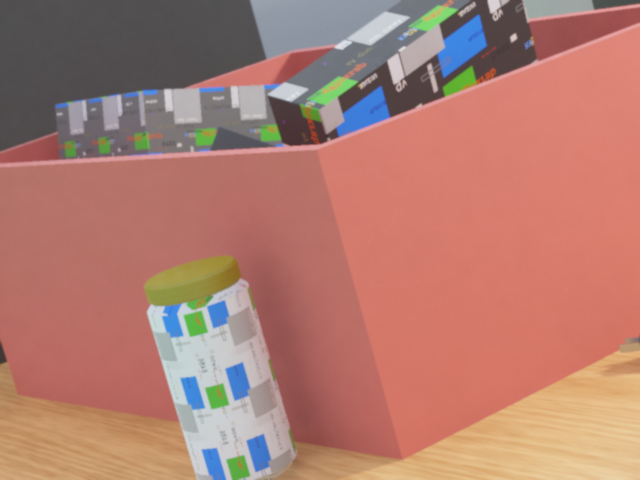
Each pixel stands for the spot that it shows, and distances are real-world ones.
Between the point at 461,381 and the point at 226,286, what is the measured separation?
17.5cm

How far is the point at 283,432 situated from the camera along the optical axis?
1.353 meters

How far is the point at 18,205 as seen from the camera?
1669mm

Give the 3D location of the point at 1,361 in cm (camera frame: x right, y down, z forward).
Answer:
(-32.2, 12.3, 196.0)

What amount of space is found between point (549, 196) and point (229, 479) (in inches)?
11.93

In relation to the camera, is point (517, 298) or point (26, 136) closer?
point (517, 298)

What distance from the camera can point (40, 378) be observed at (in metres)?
1.754

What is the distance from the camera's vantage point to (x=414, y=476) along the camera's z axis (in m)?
1.272

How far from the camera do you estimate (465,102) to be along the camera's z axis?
4.397 feet

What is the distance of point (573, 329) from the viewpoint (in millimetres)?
1398

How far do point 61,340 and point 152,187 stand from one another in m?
0.276

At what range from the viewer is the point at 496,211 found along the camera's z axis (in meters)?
1.357

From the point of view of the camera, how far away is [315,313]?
4.395 feet

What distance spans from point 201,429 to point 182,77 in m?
0.791

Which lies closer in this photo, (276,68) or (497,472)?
(497,472)

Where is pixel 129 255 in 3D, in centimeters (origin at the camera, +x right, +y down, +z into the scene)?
(-15.1, 1.2, 153.4)

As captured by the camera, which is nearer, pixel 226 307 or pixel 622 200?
pixel 226 307
